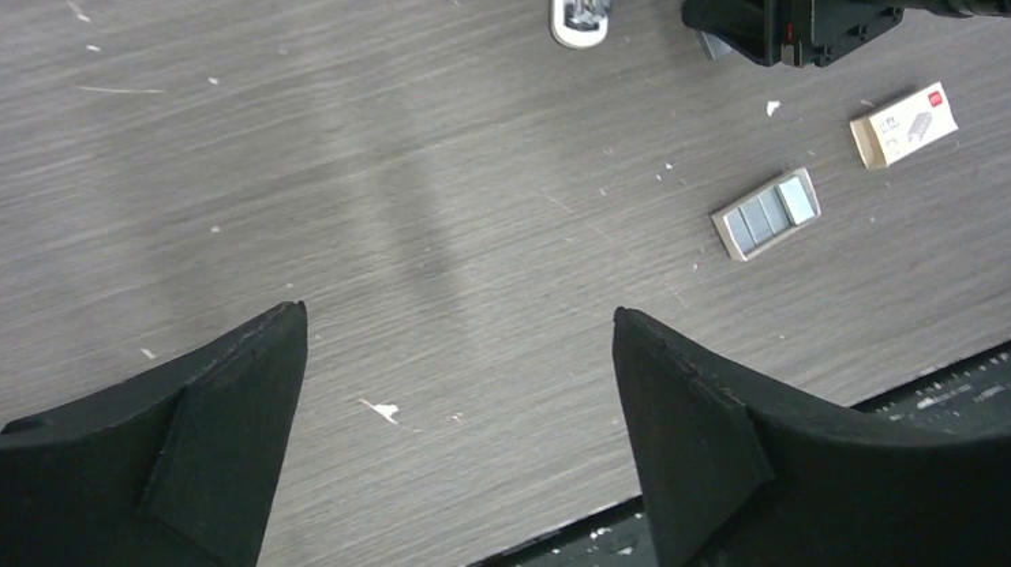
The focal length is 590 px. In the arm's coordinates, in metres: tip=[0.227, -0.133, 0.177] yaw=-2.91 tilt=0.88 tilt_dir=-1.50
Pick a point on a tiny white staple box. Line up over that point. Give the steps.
Tiny white staple box: at (912, 123)
Going straight down, the gripper lands at: (405, 275)
Gap right in the picture ≈ 0.294 m
Gap up in the picture ≈ 0.087 m
Picture right, in the arm's axes = (cos(yaw), sin(yaw)) = (cos(-2.91), sin(-2.91)) = (-0.973, -0.230)
Picture up, in the arm's axes = (-sin(yaw), cos(yaw)) = (0.230, -0.973)
Move = gap right * picture right + gap up * picture up = 0.294 * (-0.973, -0.230) + 0.087 * (0.230, -0.973) = (-0.266, -0.152) m
Target = tip + move = (0.227, -0.133) + (-0.266, -0.152) = (-0.039, -0.285) m
Distance to move = sqrt((-0.266)^2 + (-0.152)^2) = 0.306 m
Already lined up (within 0.02 m)? 0.306 >= 0.02, so no
